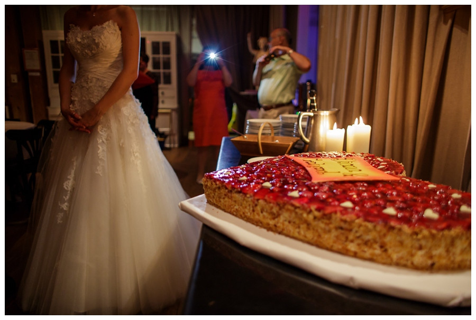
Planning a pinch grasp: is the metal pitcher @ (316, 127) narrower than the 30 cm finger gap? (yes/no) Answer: Yes.
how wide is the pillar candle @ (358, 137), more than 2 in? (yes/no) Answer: Yes.
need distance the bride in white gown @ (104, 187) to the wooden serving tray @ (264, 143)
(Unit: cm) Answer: 70
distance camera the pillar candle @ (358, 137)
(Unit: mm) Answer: 1330
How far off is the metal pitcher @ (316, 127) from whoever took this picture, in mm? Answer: 1422
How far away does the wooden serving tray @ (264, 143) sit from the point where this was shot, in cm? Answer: 142
